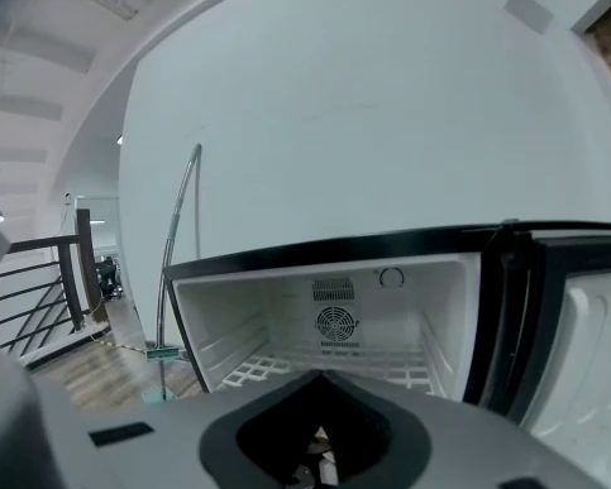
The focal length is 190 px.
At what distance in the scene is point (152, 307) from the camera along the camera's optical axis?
2.766 ft

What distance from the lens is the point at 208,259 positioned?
216 mm

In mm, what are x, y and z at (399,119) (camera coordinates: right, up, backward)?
(268, 386, -494)

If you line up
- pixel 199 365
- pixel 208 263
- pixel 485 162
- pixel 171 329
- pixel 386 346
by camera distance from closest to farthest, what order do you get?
pixel 208 263, pixel 199 365, pixel 386 346, pixel 485 162, pixel 171 329

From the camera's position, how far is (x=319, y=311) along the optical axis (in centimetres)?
39.0

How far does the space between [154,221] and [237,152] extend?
0.538 metres

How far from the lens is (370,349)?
0.349 meters

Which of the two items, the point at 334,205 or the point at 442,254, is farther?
the point at 334,205

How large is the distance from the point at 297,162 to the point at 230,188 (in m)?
0.256

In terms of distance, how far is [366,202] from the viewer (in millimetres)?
530

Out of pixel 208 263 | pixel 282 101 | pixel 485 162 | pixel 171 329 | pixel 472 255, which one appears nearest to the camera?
pixel 472 255

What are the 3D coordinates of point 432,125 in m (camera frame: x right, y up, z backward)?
(0.363, 0.370, -0.465)

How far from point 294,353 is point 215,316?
0.214 m

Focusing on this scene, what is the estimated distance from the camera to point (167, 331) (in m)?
0.802

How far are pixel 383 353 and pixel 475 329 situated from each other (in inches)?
10.74

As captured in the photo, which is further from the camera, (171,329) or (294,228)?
(171,329)

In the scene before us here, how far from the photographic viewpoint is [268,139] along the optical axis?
61.6 centimetres

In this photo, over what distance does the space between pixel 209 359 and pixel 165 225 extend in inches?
29.30

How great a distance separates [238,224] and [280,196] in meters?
0.178

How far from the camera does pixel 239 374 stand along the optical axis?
30.1 centimetres

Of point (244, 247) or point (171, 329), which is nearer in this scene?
point (244, 247)

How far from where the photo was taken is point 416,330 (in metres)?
0.305

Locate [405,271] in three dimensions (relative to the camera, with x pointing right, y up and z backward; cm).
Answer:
(18.3, -4.5, -31.9)
